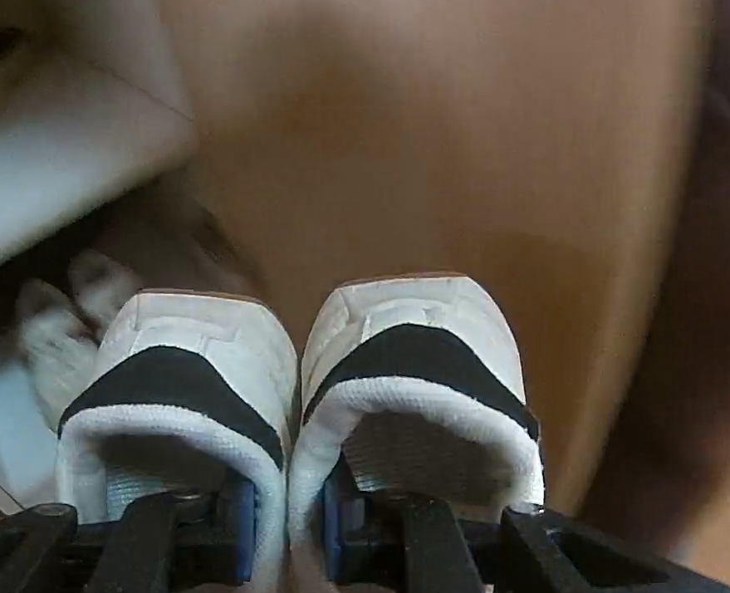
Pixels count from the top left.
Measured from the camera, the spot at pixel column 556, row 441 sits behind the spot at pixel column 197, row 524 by 157 millimeters.
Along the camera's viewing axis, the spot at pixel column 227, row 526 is 87 millimeters out.
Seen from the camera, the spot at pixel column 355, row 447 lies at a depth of 103 millimeters.
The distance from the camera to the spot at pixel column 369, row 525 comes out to 89 millimeters.
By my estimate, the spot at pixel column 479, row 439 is 99 millimeters from the camera.
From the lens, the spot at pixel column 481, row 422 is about 98 millimeters away.
